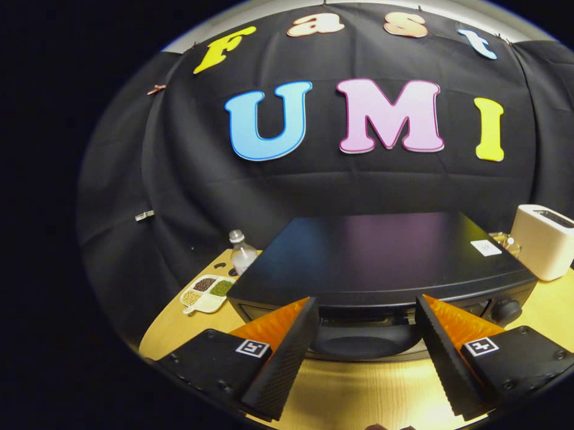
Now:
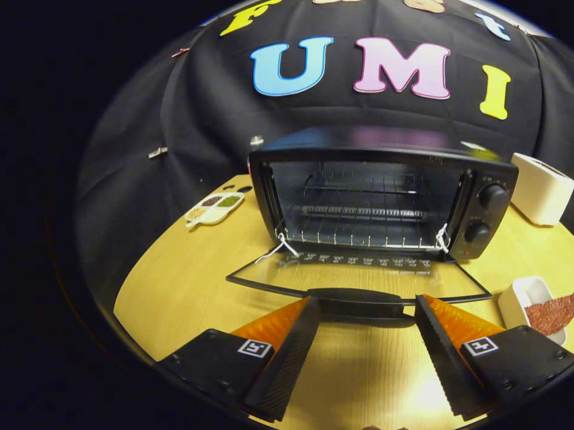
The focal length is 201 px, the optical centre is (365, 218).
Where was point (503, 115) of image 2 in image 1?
[500, 156]
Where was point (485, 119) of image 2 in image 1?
[483, 164]
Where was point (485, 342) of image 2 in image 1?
on the gripper
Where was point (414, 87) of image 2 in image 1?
[405, 140]
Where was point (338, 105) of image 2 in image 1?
[325, 171]
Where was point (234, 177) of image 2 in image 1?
[224, 252]
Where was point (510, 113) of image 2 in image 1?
[506, 151]
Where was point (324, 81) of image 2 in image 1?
[306, 141]
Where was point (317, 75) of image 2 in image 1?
[299, 134]
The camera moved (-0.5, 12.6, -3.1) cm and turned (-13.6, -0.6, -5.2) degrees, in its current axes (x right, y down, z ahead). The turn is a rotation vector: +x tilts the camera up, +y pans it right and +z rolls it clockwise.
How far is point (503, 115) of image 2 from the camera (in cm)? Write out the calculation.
In image 1: (500, 156)
Lens distortion: too large to triangulate
Depth by eye ≈ 60.5 cm
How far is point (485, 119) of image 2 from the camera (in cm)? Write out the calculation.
In image 1: (483, 164)
Lens distortion: too large to triangulate
Depth by eye ≈ 62.3 cm
